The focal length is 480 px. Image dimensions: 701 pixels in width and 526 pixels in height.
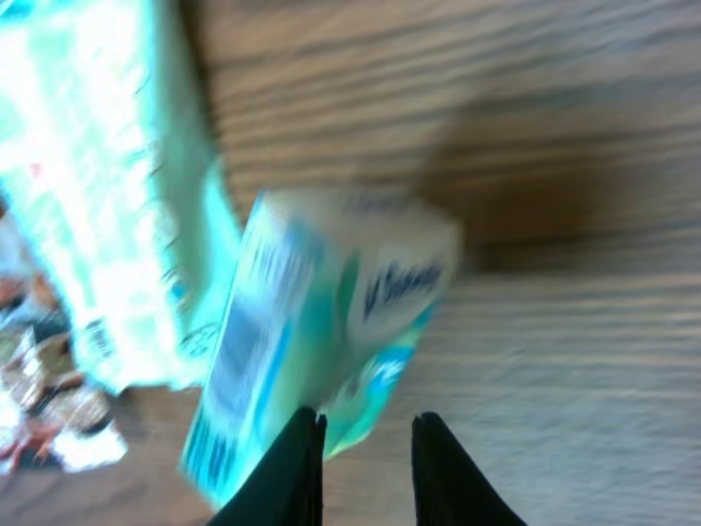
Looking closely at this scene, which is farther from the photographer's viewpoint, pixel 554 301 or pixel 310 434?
pixel 554 301

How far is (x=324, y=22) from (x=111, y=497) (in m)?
0.211

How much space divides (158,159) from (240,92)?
3.2cm

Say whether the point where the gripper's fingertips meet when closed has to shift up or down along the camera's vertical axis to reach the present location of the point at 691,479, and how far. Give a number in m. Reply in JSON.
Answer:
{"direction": "down", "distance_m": 0.023}

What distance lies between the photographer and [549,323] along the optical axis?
0.122 meters

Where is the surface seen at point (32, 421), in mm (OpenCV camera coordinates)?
(-113, 56, 175)

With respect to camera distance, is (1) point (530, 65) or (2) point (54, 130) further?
(2) point (54, 130)

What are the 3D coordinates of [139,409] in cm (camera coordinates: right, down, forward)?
(-8.2, 5.8, 19.1)

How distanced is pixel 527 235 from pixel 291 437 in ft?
0.251

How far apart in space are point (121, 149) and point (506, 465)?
0.137 meters

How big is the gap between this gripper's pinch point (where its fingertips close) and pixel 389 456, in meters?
0.064

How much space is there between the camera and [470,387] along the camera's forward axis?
0.135 metres

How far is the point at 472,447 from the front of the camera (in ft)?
0.459

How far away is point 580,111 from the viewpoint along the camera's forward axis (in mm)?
106

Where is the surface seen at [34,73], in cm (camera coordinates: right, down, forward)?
(-8.1, -4.9, 12.6)

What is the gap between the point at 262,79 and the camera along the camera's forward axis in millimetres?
135

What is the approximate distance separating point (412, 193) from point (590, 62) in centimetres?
5.2

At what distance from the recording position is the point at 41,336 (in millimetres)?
172

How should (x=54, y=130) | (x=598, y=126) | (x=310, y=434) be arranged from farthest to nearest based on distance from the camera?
(x=54, y=130) > (x=598, y=126) > (x=310, y=434)

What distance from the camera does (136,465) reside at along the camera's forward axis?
20.0 centimetres

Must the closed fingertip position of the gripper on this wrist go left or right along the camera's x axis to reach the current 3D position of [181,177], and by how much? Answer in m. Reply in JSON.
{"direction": "left", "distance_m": 0.052}

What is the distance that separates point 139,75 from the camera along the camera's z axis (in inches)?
4.65

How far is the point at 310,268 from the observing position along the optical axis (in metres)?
0.089

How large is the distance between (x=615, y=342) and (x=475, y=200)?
0.051 meters

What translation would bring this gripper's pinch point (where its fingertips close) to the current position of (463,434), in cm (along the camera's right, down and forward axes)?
(2.8, 1.7, 4.5)

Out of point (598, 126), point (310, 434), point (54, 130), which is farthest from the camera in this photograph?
point (54, 130)

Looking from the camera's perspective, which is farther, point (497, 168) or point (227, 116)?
point (227, 116)
